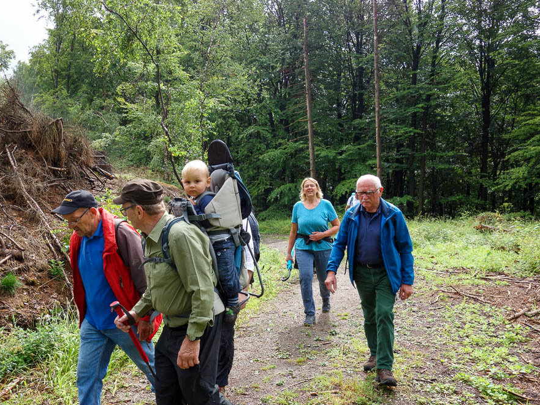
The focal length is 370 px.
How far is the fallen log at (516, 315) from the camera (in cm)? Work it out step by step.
Edges: (506, 321), (528, 309)
Physical span ~ 33.8 cm
Apparent span = sqrt((528 - 506)**2 + (321 - 309)**2) = 25 px
Depth = focal length * physical span / apparent span = 370 * 33.8 / 25 = 500.2 cm
